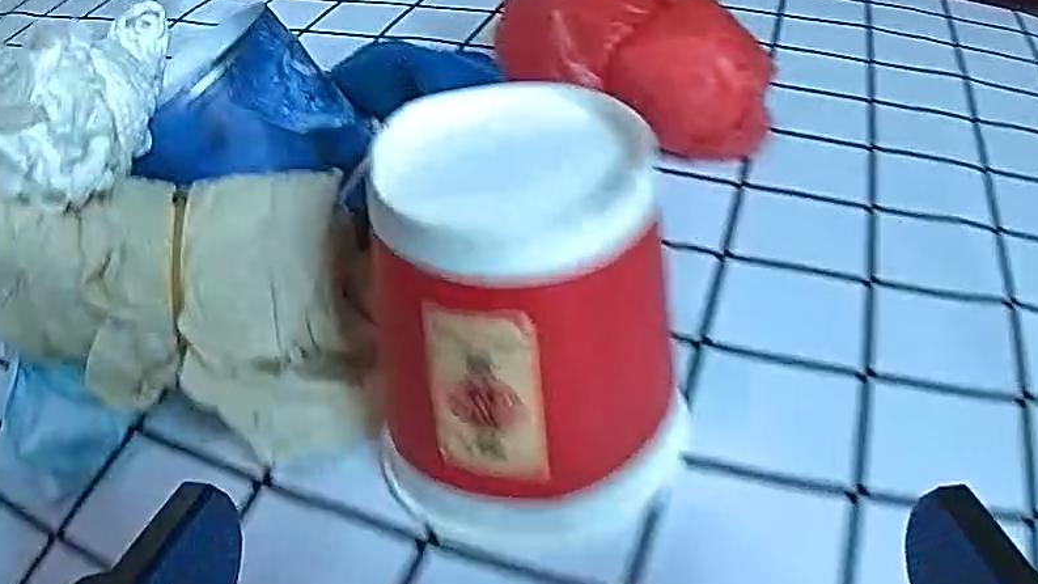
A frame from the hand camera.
To drag the red paper cup at (522,301) away from the light blue mask at (58,419), should I pull it leftward in the picture?
no
If the arm must approach the red paper cup at (522,301) from the side without crossing over the white tissue ball at (64,105) in the image, should it come from the right or left?
right
To get the white tissue ball at (64,105) more centred, should the arm rotate the camera a bit right?
no
